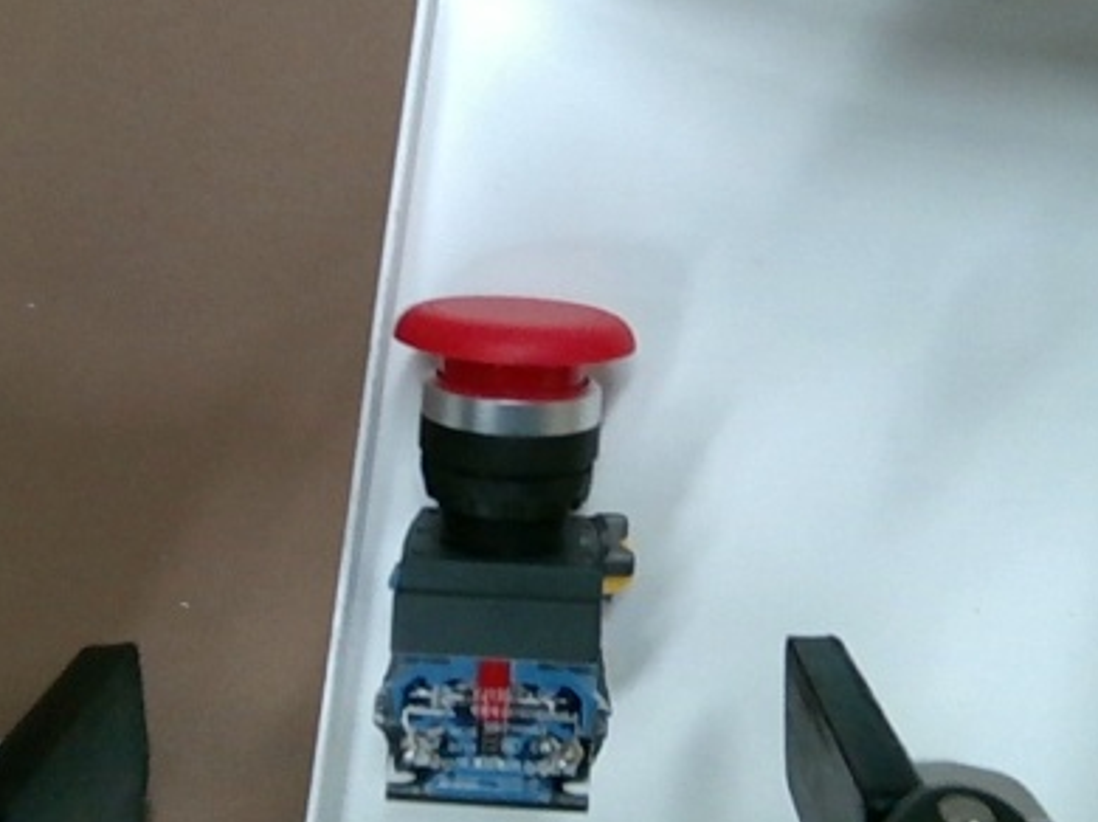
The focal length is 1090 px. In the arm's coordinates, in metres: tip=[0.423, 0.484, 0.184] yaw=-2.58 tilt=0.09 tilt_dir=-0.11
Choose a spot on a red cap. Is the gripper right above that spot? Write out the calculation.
Red cap: at (502, 344)
Where the gripper would land: (464, 660)
Offset right in the image ≈ 0.008 m
Offset up in the image ≈ 0.050 m
Image right, in the arm's axes = (cos(yaw), sin(yaw)) = (cos(-2.58), sin(-2.58)) = (-0.846, -0.533)
Image up, in the arm's axes = (-sin(yaw), cos(yaw)) = (0.533, -0.846)
Move = offset right · image right + offset up · image up = 0.008 · (-0.846, -0.533) + 0.050 · (0.533, -0.846) = (0.020, -0.047) m
Target = tip + move = (0.423, 0.484) + (0.020, -0.047) = (0.443, 0.437) m
Length of the move = √(0.020² + (-0.047)²) = 0.051 m
Lined up (within 0.02 m)? 0.051 ≥ 0.02, so no
